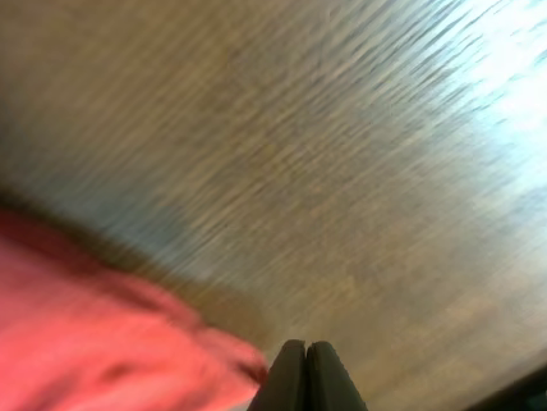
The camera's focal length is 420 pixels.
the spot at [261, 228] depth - 0.12 metres.
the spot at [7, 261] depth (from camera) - 0.11 metres.
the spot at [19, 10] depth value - 0.08 metres.
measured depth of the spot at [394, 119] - 0.10 metres.
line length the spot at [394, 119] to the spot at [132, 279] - 0.09 metres.
